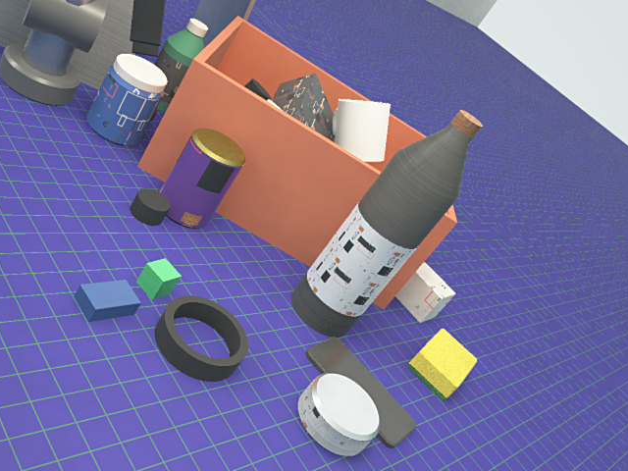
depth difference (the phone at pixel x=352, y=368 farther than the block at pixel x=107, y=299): 0.157m
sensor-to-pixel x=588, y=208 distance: 2.321m
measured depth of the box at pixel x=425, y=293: 0.982m
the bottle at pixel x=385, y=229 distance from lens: 0.751m
